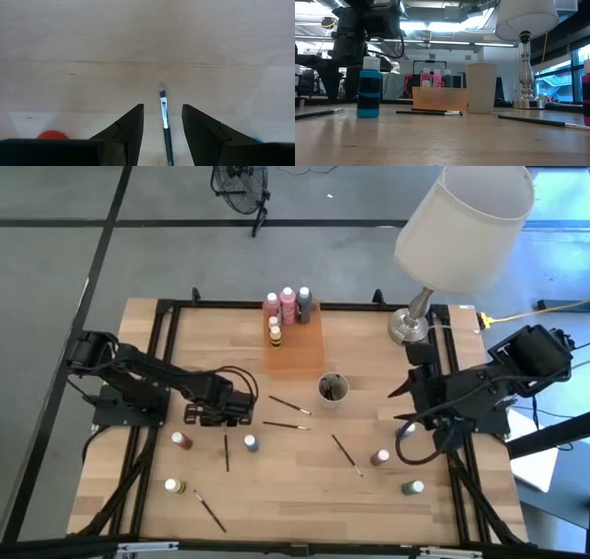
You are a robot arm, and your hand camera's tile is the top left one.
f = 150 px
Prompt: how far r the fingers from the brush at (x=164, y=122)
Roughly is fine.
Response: Approximately 3 cm.

